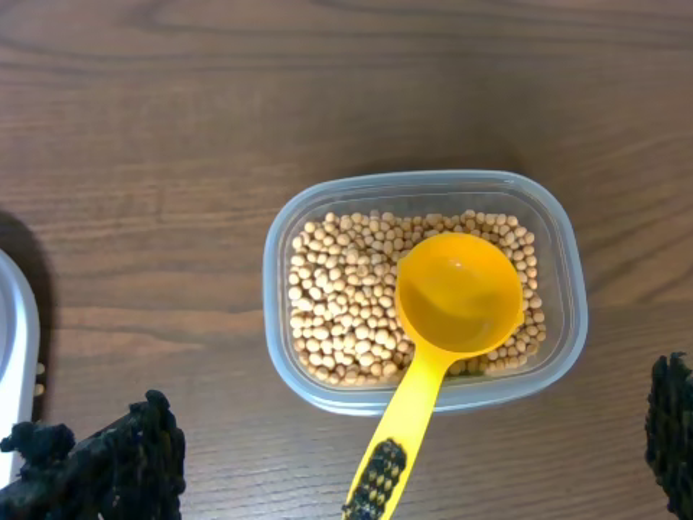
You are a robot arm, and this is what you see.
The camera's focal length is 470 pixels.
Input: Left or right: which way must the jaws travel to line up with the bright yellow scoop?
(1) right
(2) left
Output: 1
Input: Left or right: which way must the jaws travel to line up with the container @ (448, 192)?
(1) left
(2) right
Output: 2
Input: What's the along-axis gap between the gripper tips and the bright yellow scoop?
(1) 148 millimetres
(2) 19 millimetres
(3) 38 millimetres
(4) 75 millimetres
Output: 1
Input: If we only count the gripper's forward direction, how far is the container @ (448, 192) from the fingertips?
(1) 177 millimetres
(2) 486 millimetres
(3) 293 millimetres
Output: 1
